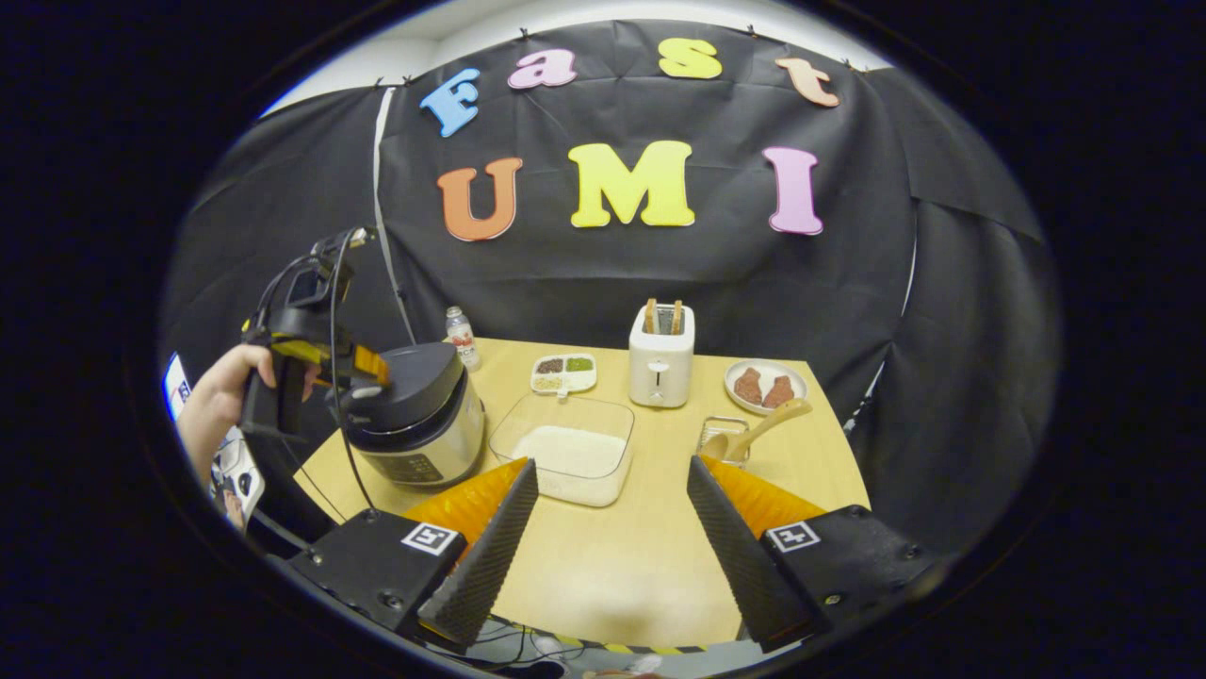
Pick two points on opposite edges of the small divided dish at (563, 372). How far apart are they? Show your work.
True span ≈ 16.3 cm
Opposite edges: (531, 377), (597, 372)
Apparent span = sqrt((597 - 531)^2 + (377 - 372)^2) = 66 px
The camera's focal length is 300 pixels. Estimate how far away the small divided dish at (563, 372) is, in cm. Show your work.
Depth = focal length * true span / apparent span = 300 * 16.3 / 66 = 74.1 cm
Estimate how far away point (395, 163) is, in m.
0.697
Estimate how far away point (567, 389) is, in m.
0.673
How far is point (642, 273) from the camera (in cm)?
84.0
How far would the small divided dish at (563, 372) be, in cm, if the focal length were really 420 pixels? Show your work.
Depth = focal length * true span / apparent span = 420 * 16.3 / 66 = 103.7 cm
